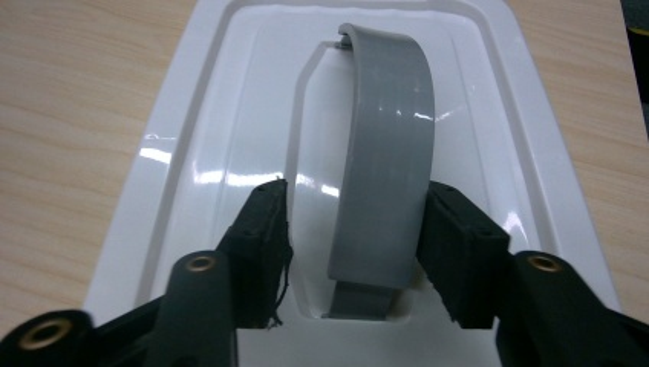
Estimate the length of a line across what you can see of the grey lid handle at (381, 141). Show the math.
Physical size ≈ 9.1 cm
Edge pixels: (373, 320), (386, 32)
Size in the image = √((386 - 373)² + (320 - 32)²) = 288 px
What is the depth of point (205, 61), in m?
0.165
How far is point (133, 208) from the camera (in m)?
0.129
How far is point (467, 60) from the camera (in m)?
0.173
